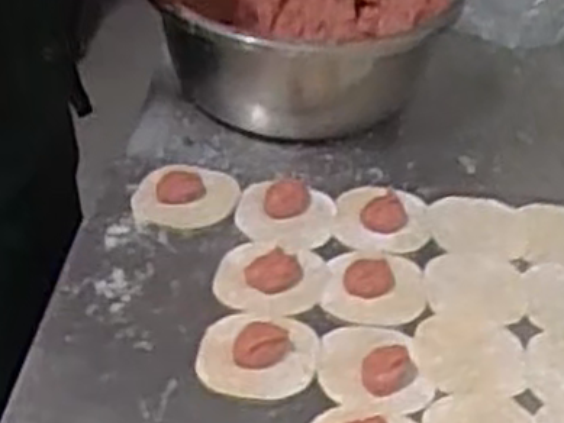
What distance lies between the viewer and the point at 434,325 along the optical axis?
0.784m

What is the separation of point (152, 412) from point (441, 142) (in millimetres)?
405

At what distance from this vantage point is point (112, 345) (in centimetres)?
75.3

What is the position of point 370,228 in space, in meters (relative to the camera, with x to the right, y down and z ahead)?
(0.070, 0.013, 0.853)

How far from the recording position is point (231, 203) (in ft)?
2.859

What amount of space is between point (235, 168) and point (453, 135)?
20.5 centimetres

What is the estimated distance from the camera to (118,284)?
801 millimetres

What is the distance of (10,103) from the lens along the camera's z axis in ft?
2.871

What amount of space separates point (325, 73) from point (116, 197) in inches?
7.78

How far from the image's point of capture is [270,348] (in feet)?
2.470

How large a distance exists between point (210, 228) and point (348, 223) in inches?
4.25

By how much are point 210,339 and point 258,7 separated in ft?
1.049

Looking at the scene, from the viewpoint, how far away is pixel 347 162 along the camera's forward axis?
0.938 metres

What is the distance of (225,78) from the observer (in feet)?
3.045

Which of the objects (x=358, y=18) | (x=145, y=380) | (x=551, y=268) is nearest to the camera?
(x=145, y=380)

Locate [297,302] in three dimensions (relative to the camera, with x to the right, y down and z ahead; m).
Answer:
(0.012, 0.066, 0.794)

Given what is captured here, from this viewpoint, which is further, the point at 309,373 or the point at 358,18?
the point at 358,18

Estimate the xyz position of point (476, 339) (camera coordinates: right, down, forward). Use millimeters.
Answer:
(139, 92, 774)

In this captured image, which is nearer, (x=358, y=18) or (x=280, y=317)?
(x=280, y=317)

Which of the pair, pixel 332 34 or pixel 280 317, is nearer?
pixel 280 317

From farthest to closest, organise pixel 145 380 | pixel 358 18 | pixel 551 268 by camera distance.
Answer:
1. pixel 358 18
2. pixel 551 268
3. pixel 145 380

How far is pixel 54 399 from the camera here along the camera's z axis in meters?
0.716
